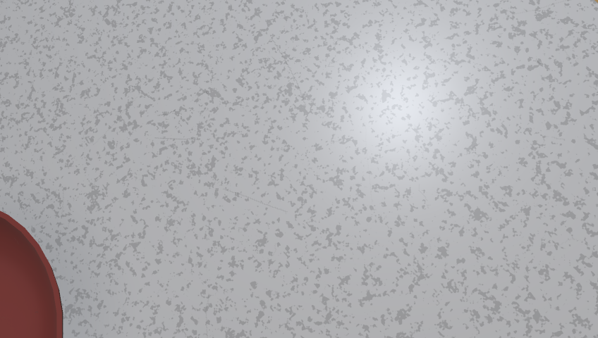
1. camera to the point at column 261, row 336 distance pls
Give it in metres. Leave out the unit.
0.258
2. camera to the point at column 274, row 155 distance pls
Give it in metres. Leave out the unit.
0.279
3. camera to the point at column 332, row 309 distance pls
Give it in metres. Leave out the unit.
0.255
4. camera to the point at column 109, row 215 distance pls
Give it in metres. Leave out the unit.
0.286
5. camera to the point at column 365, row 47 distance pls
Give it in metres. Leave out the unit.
0.285
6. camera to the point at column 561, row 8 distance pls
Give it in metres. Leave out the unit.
0.272
